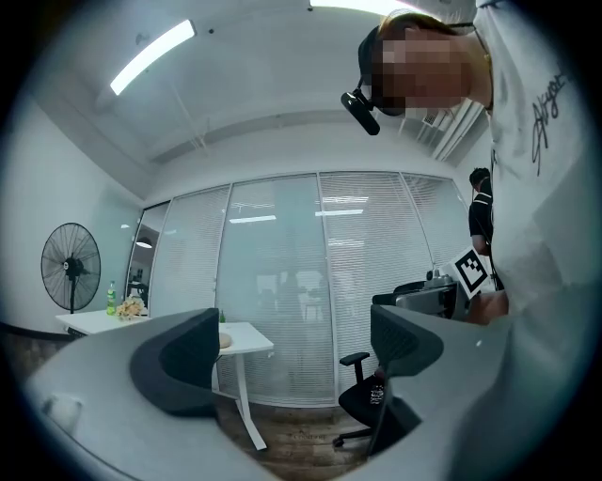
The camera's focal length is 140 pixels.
Need the closer of the spot at pixel (312, 356) and the spot at pixel (306, 209) to the camera. the spot at pixel (312, 356)
Which is further into the scene, the spot at pixel (317, 114) or the spot at pixel (277, 291)? the spot at pixel (317, 114)
How far does the spot at pixel (259, 260) lie from the point of view of this shot in centimeters? Spell it out. one hundred thirty centimetres
What depth would a depth sensor at the camera report for the spot at pixel (304, 141) in centimeters? Spell it out. one hundred eighty-four centimetres
